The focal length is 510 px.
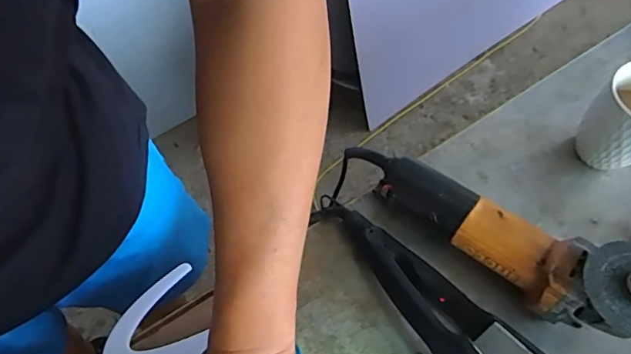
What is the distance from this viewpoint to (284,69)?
283mm

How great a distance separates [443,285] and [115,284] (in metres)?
0.39

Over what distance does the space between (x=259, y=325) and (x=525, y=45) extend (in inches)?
65.91

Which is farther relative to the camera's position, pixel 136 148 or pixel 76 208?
pixel 136 148

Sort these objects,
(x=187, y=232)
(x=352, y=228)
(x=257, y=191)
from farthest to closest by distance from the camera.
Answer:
1. (x=187, y=232)
2. (x=352, y=228)
3. (x=257, y=191)

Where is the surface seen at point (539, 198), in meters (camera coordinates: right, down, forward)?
(0.246, 0.026, 0.599)

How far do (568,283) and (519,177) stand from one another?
16.0cm

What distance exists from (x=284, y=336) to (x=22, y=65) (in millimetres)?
238

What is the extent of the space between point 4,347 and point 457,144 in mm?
559

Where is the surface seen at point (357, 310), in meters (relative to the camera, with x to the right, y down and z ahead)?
(0.042, 0.137, 0.521)

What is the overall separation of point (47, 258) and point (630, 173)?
63.1 centimetres

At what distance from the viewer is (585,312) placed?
18.85 inches

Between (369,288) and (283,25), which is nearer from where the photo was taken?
(283,25)

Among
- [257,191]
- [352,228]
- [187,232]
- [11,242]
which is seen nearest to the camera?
[257,191]

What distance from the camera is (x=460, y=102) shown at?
160.1cm

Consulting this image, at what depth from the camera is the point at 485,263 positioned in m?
0.52

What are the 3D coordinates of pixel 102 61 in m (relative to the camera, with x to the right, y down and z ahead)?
(-0.205, -0.111, 0.477)

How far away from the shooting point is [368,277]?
1.805 feet

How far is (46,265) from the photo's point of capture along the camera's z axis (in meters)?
0.43

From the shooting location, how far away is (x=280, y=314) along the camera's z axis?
1.128ft

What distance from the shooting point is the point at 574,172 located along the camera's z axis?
61.5 centimetres

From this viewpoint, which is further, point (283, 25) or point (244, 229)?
point (244, 229)

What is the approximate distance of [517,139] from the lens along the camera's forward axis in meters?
0.64
